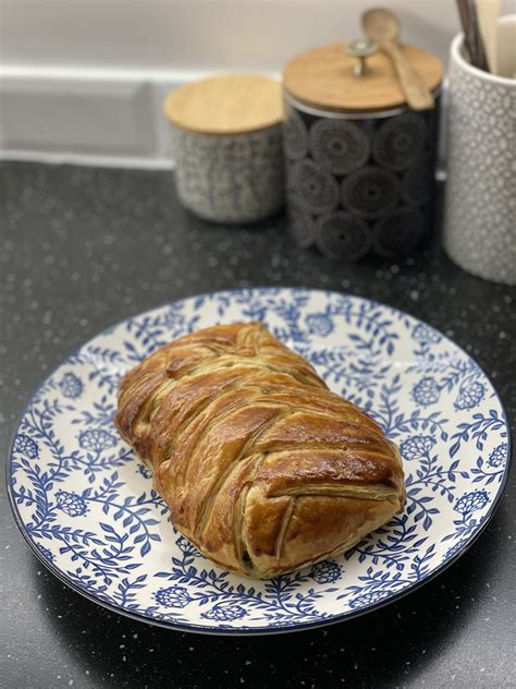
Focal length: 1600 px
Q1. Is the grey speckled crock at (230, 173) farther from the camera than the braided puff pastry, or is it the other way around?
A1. The grey speckled crock, I'd say.

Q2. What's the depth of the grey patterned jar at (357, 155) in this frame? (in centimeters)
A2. Maybe 107.2 centimeters.

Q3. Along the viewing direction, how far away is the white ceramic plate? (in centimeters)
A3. Depth: 94.0 centimeters.

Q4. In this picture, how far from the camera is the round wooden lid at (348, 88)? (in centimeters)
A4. 107.7 centimeters from the camera.

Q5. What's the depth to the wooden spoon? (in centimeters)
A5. I'd say 111.4 centimeters.

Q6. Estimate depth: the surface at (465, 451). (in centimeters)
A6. The camera is 94.2 centimeters from the surface at (465, 451).

